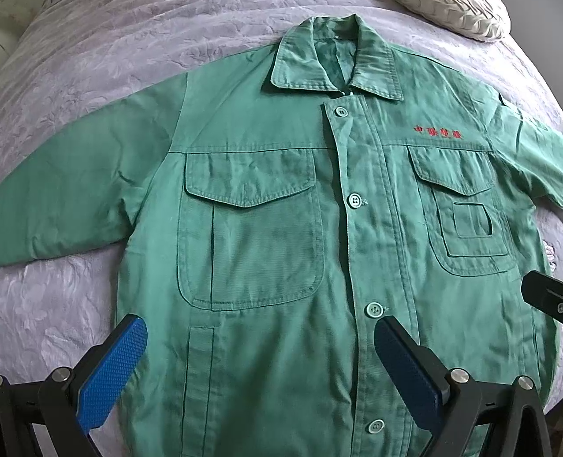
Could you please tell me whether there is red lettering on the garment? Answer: Yes, there is.
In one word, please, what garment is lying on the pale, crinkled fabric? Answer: Jacket
depth from camera for the lilac quilted cover at column 79, row 69
Tell me briefly. Answer: Approximately 35.9 cm.
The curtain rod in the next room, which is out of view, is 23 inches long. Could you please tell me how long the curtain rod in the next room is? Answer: 23 inches
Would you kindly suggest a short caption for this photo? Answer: Green jacket laid out flat
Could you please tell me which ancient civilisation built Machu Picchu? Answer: The Inca
